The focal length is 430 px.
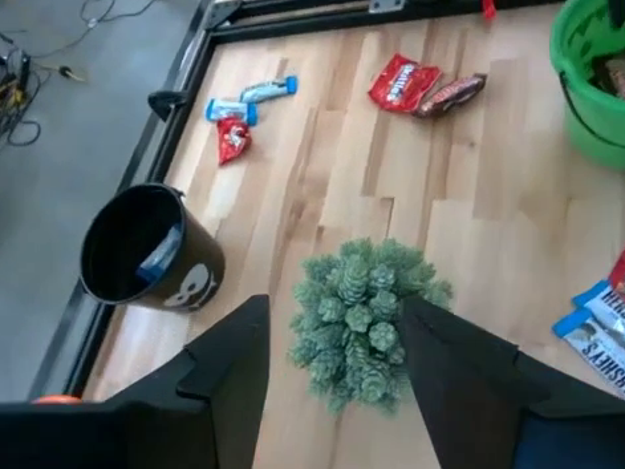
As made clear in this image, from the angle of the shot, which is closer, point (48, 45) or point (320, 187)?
point (320, 187)

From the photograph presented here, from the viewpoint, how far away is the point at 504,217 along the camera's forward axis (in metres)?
0.460

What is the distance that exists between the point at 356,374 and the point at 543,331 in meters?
0.195

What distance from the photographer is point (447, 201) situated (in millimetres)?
489

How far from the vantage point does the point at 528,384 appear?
0.211 feet

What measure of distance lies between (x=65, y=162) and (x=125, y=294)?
6.565ft

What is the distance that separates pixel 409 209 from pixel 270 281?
18.7cm

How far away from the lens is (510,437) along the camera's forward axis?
63mm

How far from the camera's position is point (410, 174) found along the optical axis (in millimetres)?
518

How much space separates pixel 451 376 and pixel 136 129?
2254mm

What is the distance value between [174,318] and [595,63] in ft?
1.815

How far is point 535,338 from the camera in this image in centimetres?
40.5

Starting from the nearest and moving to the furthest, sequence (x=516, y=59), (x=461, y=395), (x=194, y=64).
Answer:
(x=461, y=395) < (x=516, y=59) < (x=194, y=64)

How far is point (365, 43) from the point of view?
626 millimetres

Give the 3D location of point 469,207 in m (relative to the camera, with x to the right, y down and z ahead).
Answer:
(0.171, -0.029, 0.477)

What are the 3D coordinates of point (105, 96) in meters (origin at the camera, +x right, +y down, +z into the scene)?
(-1.118, -0.744, 2.277)

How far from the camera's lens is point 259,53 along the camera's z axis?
2.289ft

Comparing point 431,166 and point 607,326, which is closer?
point 607,326

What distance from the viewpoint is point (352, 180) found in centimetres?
54.3

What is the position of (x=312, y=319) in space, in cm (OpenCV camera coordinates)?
(0.0, 7.1, 35.9)

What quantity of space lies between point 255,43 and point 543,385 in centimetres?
74.2

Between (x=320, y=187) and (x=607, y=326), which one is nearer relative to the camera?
(x=607, y=326)

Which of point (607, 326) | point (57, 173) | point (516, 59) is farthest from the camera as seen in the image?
point (57, 173)
